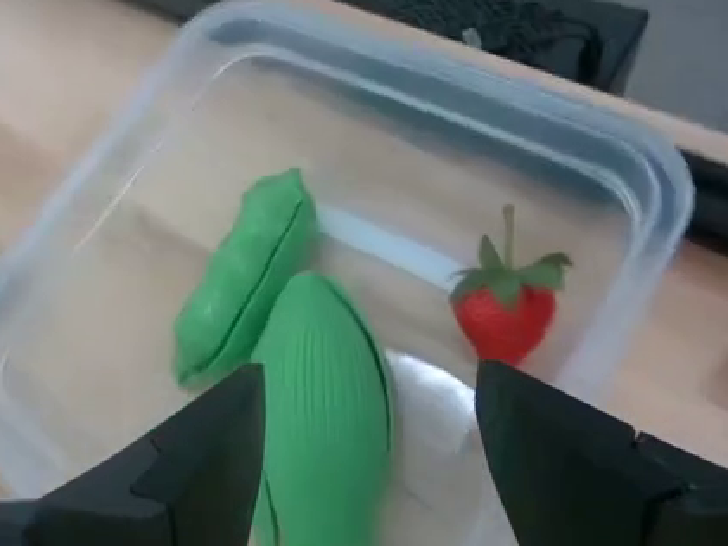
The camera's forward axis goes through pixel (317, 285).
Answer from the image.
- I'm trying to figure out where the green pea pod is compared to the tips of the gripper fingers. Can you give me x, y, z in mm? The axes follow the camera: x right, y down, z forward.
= (-37, -24, 94)
